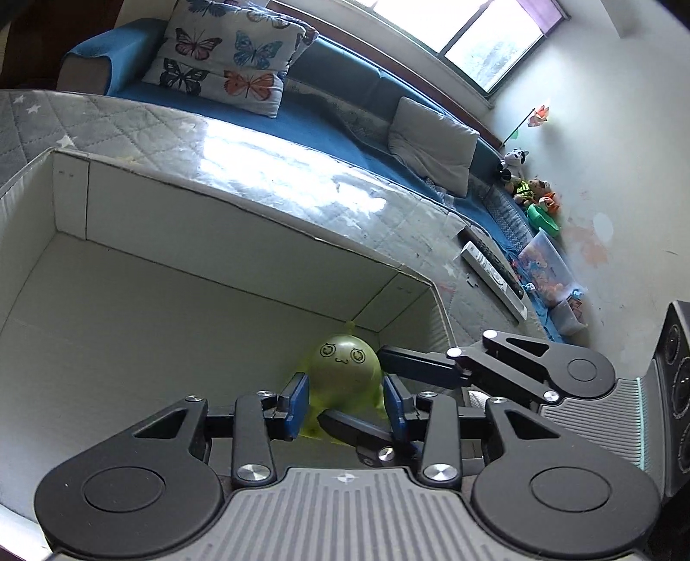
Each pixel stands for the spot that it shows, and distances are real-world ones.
<question>If I drew a straight line from point column 354, row 307 to point column 400, row 370, how long would it be?</question>
<answer>roughly 0.08 m</answer>
<question>closer to camera: point column 516, row 111 or point column 434, row 111?</question>
<answer>point column 434, row 111</answer>
<question>How far off is point column 441, row 40 from whoever took this picture?</question>
<answer>roughly 1.86 m</answer>
